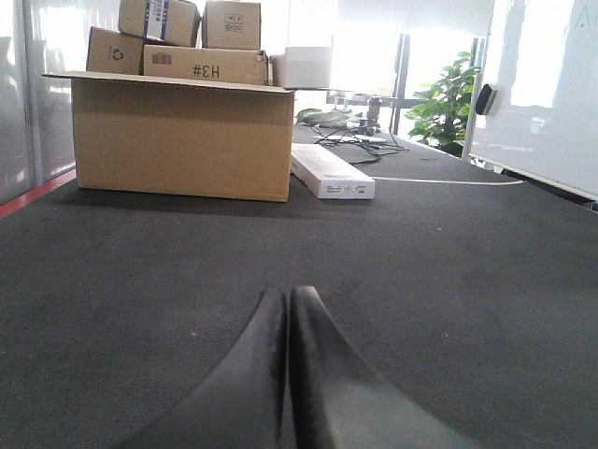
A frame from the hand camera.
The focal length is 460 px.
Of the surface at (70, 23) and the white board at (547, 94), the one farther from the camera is the white board at (547, 94).
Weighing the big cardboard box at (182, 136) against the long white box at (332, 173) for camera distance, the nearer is the big cardboard box.
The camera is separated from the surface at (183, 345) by 459 mm.
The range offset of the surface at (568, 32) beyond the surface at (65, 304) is 785 mm.
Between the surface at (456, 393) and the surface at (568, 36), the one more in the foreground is the surface at (456, 393).
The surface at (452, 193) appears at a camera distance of 1218 mm.
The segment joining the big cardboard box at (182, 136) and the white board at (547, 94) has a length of 1106 mm.
